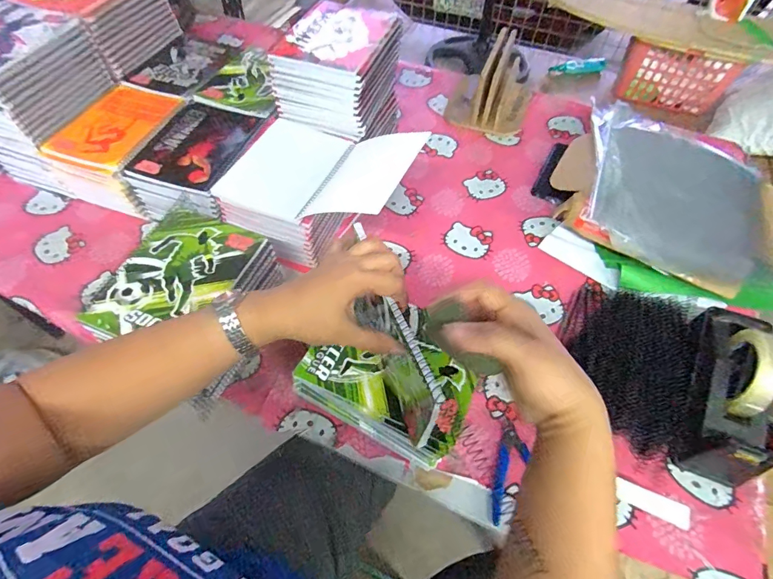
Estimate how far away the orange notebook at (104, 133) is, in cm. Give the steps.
Edge pixels: (39, 150), (185, 101)
True span ~ 26.8 cm
Apparent span = sqrt((185 - 39)**2 + (150 - 101)**2) = 154 px
Focal length ~ 420 px
Depth = focal length * true span / apparent span = 420 * 26.8 / 154 = 73.1 cm
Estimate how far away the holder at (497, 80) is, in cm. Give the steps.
Edge pixels: (514, 29), (482, 132)
True span ~ 22.9 cm
Apparent span = sqrt((514 - 482)**2 + (132 - 29)**2) = 108 px
Depth = focal length * true span / apparent span = 420 * 22.9 / 108 = 89.1 cm
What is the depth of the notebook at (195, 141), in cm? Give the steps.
Edge pixels: (124, 174), (265, 121)
True span ~ 25.6 cm
Apparent span = sqrt((265 - 124)**2 + (174 - 121)**2) = 151 px
Depth = focal length * true span / apparent span = 420 * 25.6 / 151 = 71.2 cm
